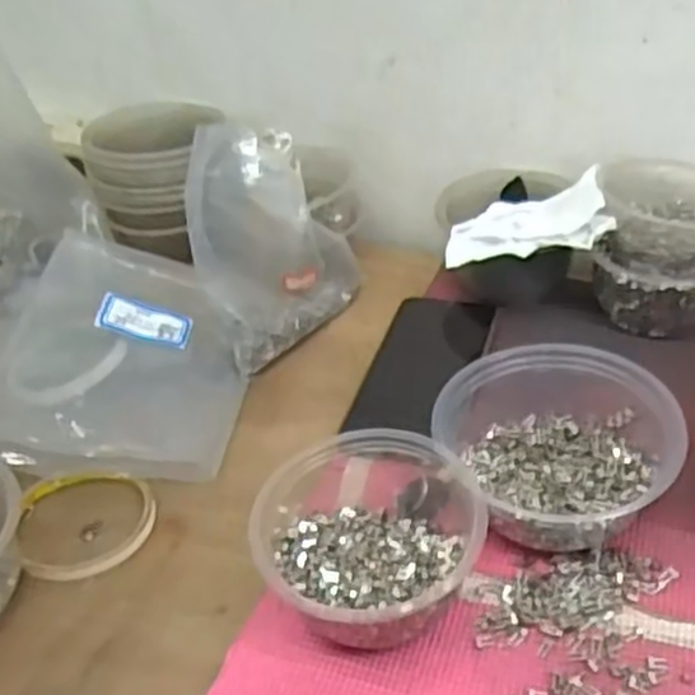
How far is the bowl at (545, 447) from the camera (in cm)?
51.3
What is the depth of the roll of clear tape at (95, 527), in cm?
53.0
